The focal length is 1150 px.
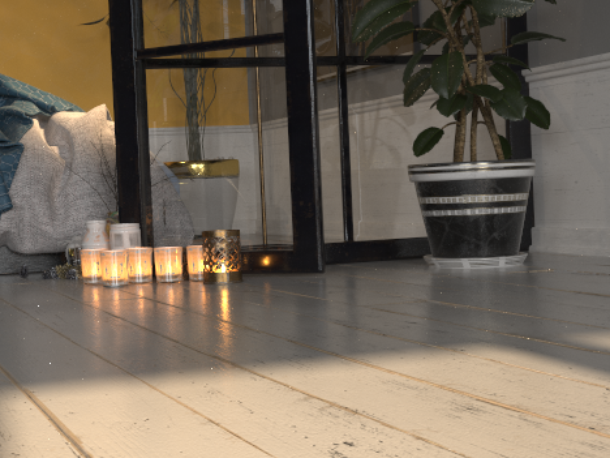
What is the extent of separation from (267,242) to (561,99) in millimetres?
1135

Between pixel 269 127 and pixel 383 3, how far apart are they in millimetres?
456

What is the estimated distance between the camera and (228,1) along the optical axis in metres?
3.23

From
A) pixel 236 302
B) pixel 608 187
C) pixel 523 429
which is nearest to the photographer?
pixel 523 429

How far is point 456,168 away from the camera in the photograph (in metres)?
3.22

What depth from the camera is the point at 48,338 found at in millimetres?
2034

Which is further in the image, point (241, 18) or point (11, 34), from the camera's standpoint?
point (11, 34)

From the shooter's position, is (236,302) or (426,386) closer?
(426,386)

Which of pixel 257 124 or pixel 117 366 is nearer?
pixel 117 366

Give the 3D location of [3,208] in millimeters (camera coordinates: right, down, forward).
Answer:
(-946, -65, 3547)

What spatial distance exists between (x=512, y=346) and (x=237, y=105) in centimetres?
165

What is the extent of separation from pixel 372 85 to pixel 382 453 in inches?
106

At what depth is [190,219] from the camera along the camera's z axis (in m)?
3.32

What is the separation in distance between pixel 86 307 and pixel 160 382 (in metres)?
1.09

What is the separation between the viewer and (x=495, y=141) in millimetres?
3346

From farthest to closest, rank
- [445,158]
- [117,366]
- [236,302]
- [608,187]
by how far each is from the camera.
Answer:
[445,158] → [608,187] → [236,302] → [117,366]

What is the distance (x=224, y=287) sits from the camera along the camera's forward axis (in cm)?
294

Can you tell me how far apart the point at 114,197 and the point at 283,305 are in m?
1.34

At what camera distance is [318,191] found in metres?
3.15

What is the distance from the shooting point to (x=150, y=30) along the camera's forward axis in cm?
334

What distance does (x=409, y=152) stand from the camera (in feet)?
12.3

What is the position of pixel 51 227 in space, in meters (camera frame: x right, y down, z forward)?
(-0.81, 0.00, 3.63)

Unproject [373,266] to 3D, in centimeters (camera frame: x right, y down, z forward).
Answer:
(20, 11, 348)
